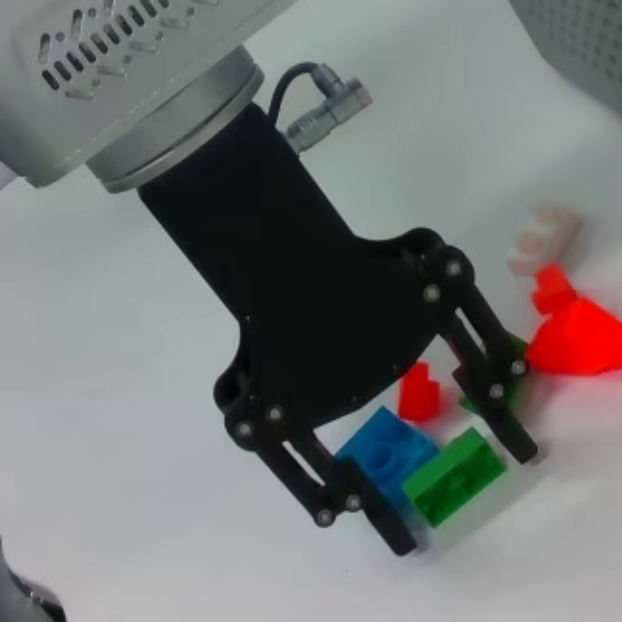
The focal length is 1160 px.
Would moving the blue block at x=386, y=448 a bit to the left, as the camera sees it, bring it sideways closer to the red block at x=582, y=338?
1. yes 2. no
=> 2. no
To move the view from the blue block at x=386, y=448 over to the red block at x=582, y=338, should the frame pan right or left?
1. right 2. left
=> 1. right
